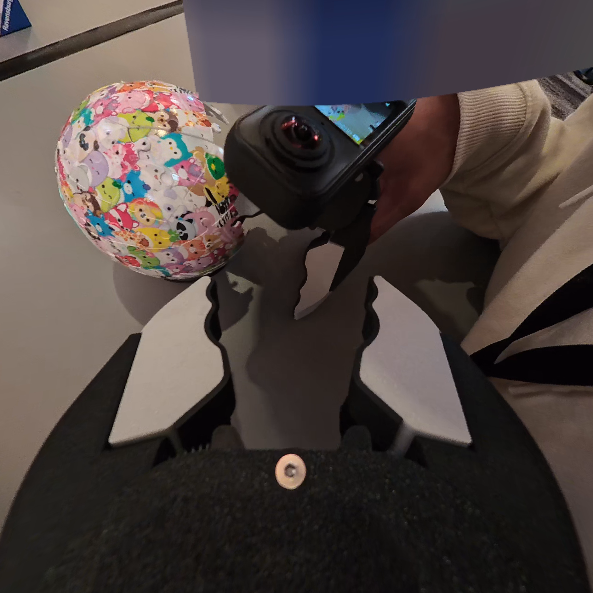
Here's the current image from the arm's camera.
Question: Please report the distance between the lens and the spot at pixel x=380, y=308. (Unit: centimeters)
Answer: 10.0cm

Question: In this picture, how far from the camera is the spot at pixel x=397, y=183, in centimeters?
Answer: 19.7cm

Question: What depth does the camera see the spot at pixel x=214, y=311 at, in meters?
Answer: 0.098m

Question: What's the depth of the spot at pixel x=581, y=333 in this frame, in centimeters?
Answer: 18.4cm

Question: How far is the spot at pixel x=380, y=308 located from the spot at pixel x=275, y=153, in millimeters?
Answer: 67mm

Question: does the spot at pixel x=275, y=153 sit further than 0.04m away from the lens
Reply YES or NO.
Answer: YES

